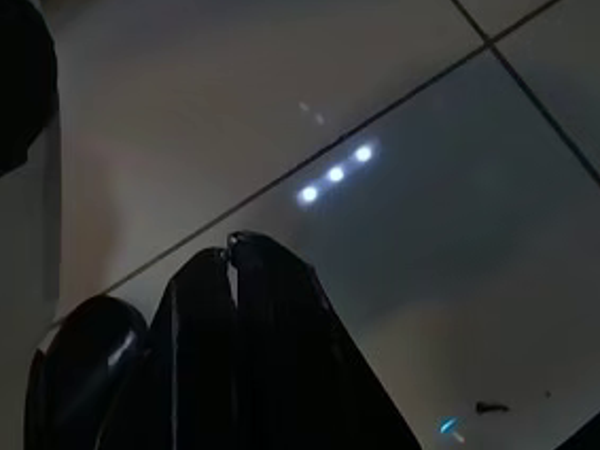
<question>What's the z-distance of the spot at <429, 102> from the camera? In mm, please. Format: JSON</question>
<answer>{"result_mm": 569}</answer>
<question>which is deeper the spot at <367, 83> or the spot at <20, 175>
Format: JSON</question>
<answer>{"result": "spot at <367, 83>"}</answer>
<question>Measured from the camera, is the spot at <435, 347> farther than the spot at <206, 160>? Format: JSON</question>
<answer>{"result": false}</answer>
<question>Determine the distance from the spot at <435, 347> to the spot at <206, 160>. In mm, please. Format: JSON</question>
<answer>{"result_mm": 201}</answer>
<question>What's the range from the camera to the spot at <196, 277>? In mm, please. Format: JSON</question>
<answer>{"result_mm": 96}</answer>
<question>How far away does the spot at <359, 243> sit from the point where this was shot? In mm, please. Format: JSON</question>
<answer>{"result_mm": 561}</answer>
